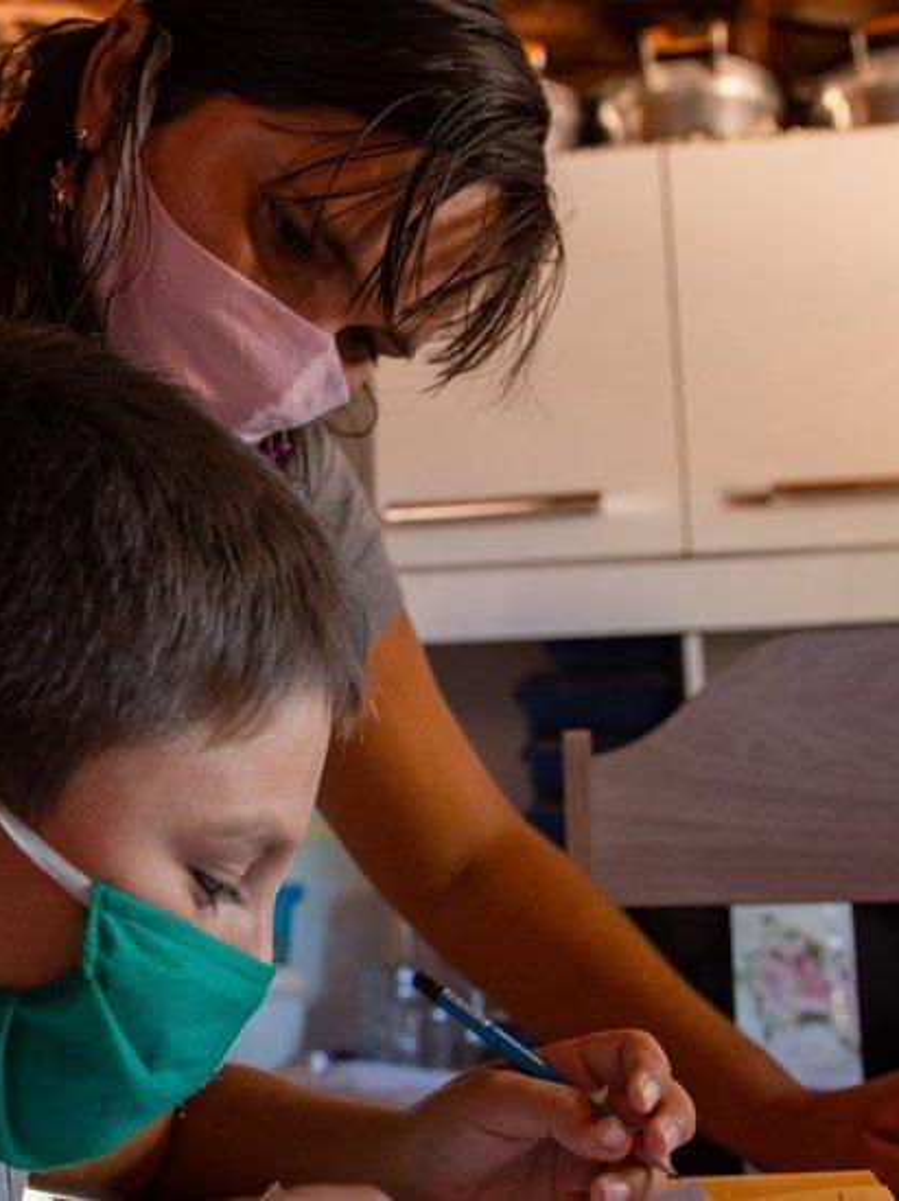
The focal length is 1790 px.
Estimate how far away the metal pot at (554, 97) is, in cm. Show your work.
Edges: (537, 42), (561, 153)
Actual span ≈ 18.4 cm
Span in pixels = √((561 − 537)² + (153 − 42)²) = 114 px
Distance from the camera = focal length × actual span ÷ span in pixels = 1790 × 18.4 ÷ 114 = 288.9 cm
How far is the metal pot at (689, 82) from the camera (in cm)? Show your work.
Edges: (596, 106), (782, 98)
Actual span ≈ 30.0 cm
Span in pixels = √((782 − 596)² + (106 − 98)²) = 186 px
Distance from the camera = focal length × actual span ÷ span in pixels = 1790 × 30.0 ÷ 186 = 288.7 cm
